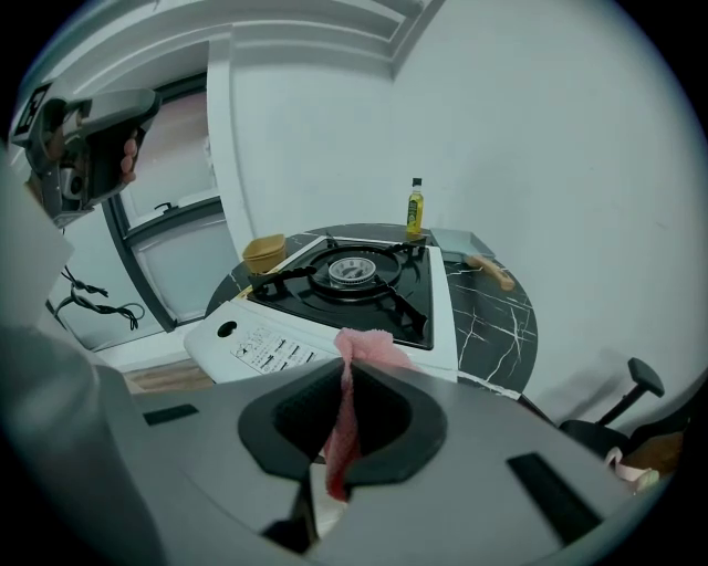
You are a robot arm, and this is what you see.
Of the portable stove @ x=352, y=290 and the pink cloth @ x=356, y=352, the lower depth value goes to the pink cloth.
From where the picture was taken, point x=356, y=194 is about 0.980 m away.
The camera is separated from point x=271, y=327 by 0.151 m.
